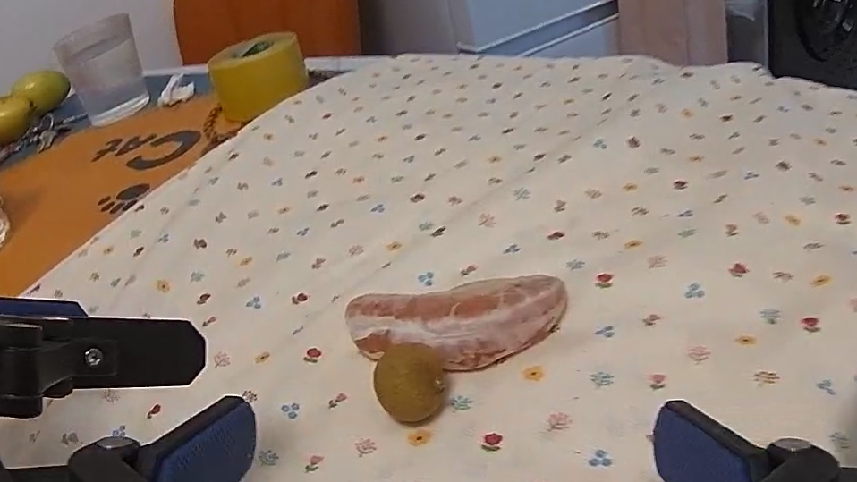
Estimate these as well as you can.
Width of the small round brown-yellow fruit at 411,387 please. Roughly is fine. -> 25 millimeters
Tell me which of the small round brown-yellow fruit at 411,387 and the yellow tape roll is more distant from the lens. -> the yellow tape roll
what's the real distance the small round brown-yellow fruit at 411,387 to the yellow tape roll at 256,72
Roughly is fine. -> 363 millimeters
